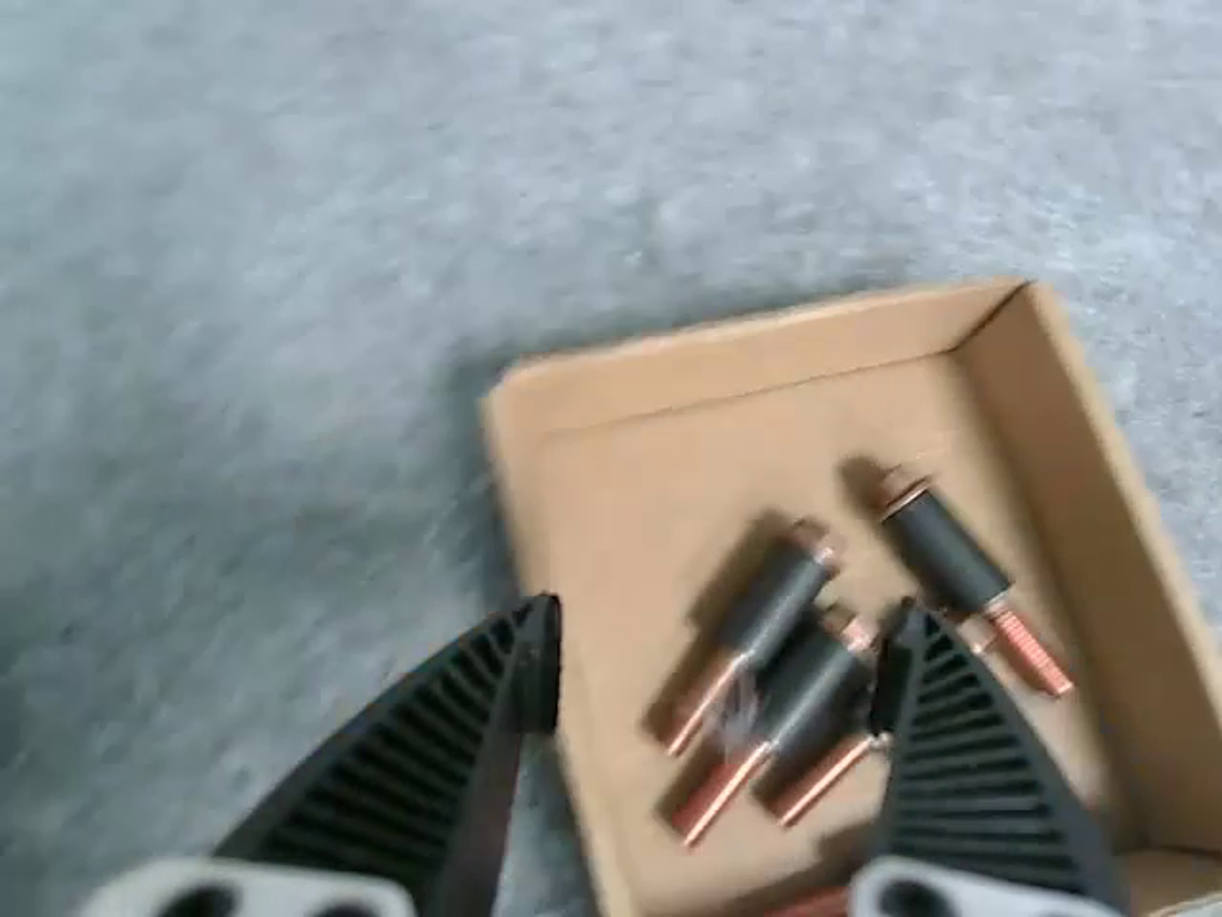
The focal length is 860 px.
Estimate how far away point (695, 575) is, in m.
0.24
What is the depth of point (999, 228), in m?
0.28
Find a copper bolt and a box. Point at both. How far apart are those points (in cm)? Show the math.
Copper bolt: at (736, 772), depth ≈ 21.1 cm
Box: at (652, 457), depth ≈ 24.7 cm
Gap across the image ≈ 8.0 cm
Depth gap = 24.7 − 21.1 = 3.6 cm
Total distance = √(gap across the image² + depth gap²) = √(8.0² + 3.6²) = 8.8 cm
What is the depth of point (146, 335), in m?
0.25
